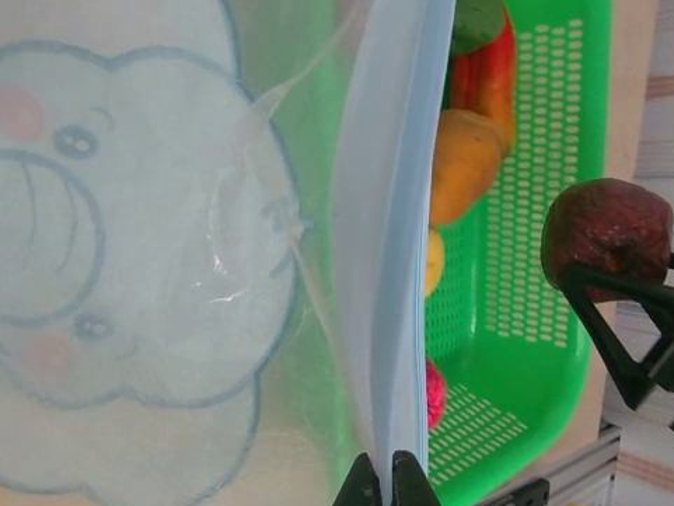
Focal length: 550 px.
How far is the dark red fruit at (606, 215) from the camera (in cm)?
31.0
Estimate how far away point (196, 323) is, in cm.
30.5
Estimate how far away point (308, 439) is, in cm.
36.9
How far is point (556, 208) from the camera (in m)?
0.31
